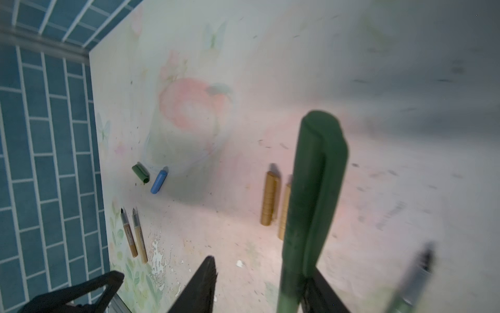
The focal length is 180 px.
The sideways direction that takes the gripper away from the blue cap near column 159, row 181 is right.
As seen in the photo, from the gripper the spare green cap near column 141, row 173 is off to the left.
